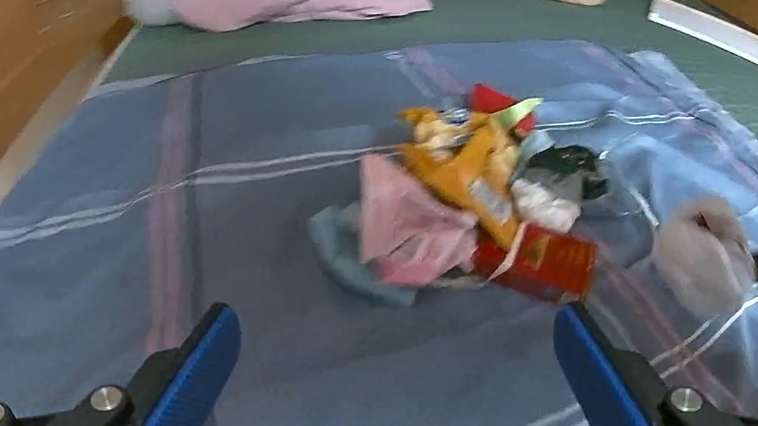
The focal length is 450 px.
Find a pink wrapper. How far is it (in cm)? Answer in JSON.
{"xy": [406, 223], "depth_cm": 28.4}
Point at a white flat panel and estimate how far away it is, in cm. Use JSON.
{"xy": [725, 36], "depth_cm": 99.6}
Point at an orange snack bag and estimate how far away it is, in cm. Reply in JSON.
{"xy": [465, 176], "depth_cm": 31.7}
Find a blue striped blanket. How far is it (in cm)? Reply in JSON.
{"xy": [282, 377], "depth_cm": 25.7}
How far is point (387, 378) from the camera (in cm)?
26.2
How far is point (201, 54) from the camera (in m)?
0.650
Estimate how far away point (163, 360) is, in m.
0.084
